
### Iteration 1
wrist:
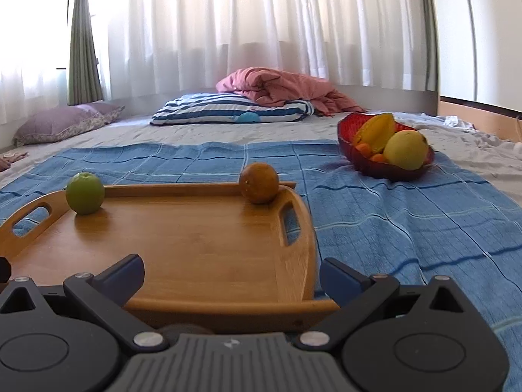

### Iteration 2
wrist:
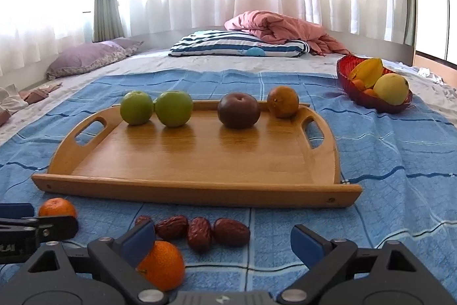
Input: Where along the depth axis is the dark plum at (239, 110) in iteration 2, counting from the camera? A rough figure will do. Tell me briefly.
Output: The distance between the lens and the dark plum at (239, 110) in iteration 2 is 34 cm.
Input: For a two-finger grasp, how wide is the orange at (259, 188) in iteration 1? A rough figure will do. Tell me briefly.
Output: The width across the orange at (259, 188) in iteration 1 works out to 5 cm.
